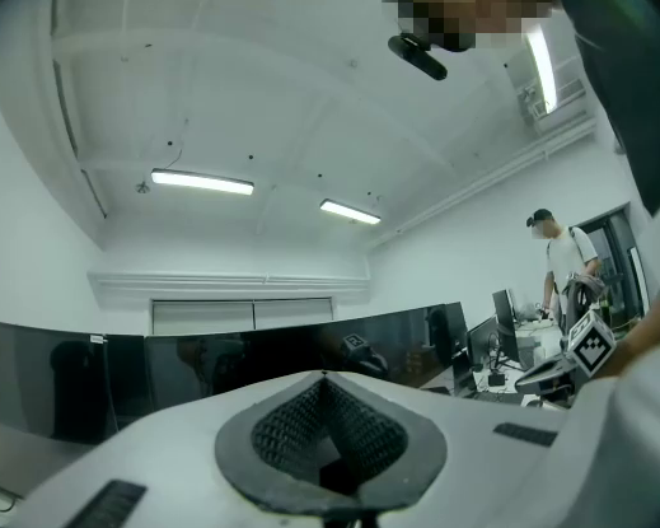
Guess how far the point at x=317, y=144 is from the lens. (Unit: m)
~2.39 m
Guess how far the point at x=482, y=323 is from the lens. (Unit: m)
~1.21 m
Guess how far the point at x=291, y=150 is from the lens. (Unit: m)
~2.41 m
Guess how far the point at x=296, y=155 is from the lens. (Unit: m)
~2.49 m
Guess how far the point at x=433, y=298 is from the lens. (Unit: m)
~3.42 m
